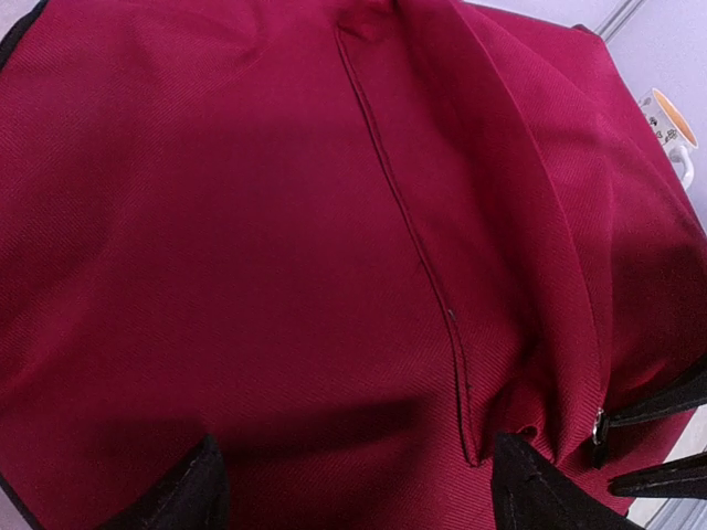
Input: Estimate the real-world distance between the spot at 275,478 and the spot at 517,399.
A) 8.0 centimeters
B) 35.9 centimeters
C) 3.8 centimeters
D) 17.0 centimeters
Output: A) 8.0 centimeters
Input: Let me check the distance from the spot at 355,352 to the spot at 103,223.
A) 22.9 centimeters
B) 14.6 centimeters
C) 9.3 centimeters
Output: C) 9.3 centimeters
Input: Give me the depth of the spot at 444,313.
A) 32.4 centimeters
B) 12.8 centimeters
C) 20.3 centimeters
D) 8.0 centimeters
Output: B) 12.8 centimeters
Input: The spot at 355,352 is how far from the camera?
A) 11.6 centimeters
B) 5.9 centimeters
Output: A) 11.6 centimeters
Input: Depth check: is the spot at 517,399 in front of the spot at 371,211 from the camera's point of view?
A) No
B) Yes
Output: B) Yes
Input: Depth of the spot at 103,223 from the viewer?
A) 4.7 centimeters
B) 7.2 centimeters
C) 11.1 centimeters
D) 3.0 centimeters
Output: C) 11.1 centimeters
